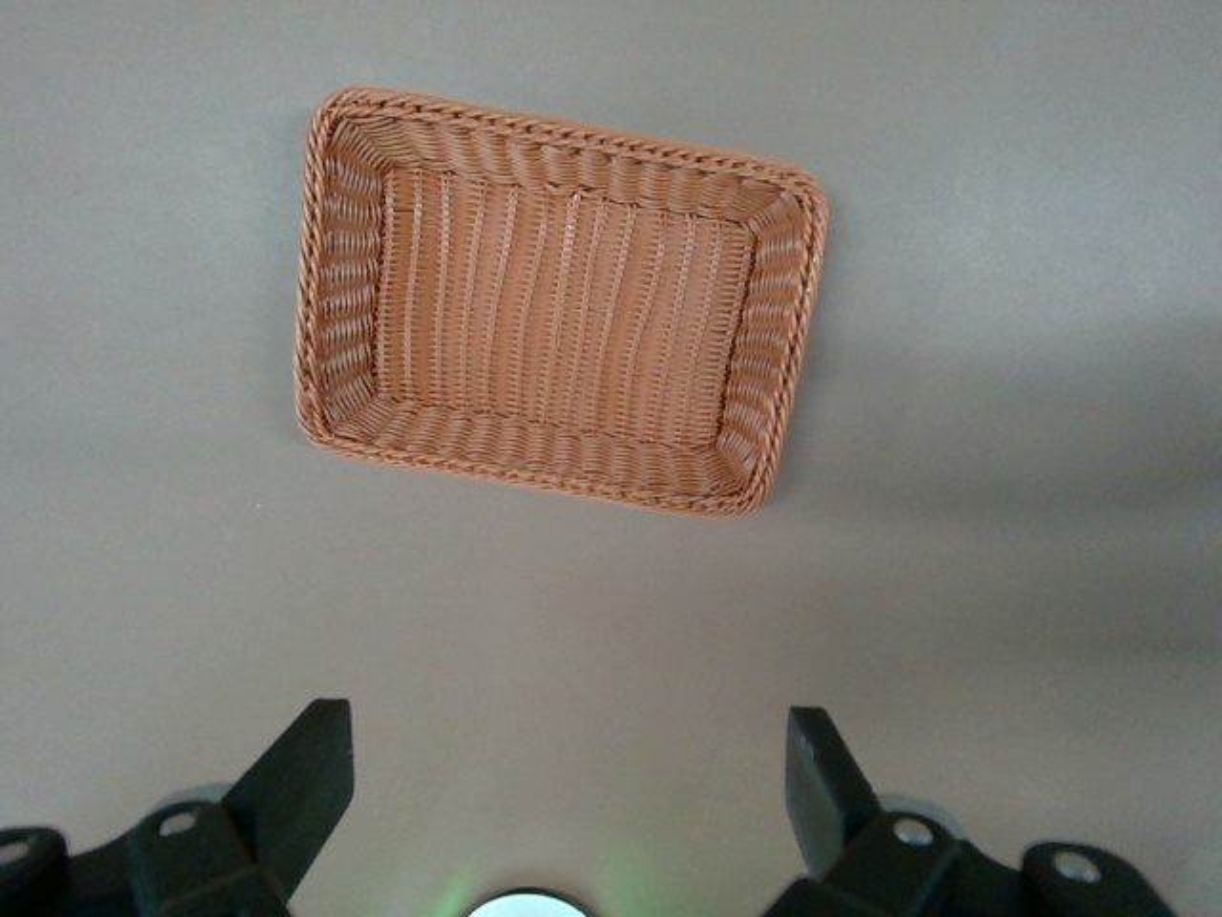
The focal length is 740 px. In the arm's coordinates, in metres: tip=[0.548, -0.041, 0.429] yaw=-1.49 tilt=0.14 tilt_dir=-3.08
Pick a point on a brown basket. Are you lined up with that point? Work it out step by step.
Brown basket: pixel (344, 268)
Spot straight below the gripper: (605, 424)
Offset right in the picture ≈ -0.181 m
Offset up in the picture ≈ 0.121 m
Picture right, in the arm's axes = (cos(yaw), sin(yaw)) = (cos(-1.49), sin(-1.49)) = (0.081, -0.997)
Picture up, in the arm's axes = (-sin(yaw), cos(yaw)) = (0.997, 0.081)
Move = offset right × picture right + offset up × picture up = -0.181 × (0.081, -0.997) + 0.121 × (0.997, 0.081) = (0.106, 0.190) m
Goal = tip + move = (0.548, -0.041) + (0.106, 0.190) = (0.654, 0.149) m
Distance to move = √(0.106² + 0.190²) = 0.218 m
Lined up (within 0.02 m)? 0.218 ≥ 0.02, so no
